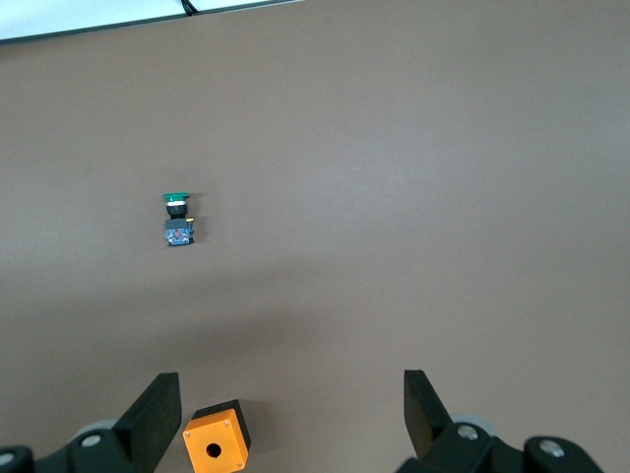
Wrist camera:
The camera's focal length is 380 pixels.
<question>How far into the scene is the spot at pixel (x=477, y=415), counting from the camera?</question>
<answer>The spot at pixel (x=477, y=415) sits about 24.1in away.</answer>
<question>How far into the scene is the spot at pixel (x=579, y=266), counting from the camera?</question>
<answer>The spot at pixel (x=579, y=266) sits about 23.7in away.</answer>
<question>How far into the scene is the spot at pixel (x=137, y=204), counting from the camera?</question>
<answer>The spot at pixel (x=137, y=204) sits about 23.2in away.</answer>
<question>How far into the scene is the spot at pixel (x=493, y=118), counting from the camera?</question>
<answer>The spot at pixel (x=493, y=118) sits about 23.2in away.</answer>
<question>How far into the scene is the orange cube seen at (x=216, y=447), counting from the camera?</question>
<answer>The orange cube seen at (x=216, y=447) sits about 21.9in away.</answer>
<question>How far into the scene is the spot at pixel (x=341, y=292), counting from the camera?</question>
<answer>The spot at pixel (x=341, y=292) sits about 23.6in away.</answer>
